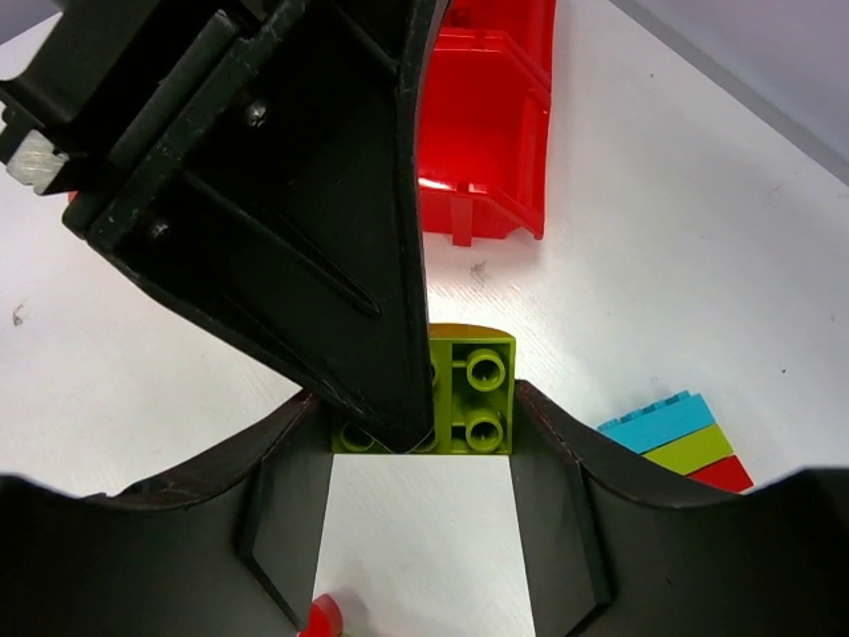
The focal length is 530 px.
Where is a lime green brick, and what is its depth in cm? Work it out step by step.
Location: (703, 447)
Opposite edges: (682, 439), (696, 470)
Apparent size = √((696 − 682)² + (470 − 439)²) = 34 px
Real size ≈ 1.9 cm
Depth = focal length × real size ÷ apparent size = 530 × 1.9 ÷ 34 = 29.6 cm
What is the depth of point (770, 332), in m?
0.350
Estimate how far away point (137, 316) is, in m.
0.391
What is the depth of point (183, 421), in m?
0.361
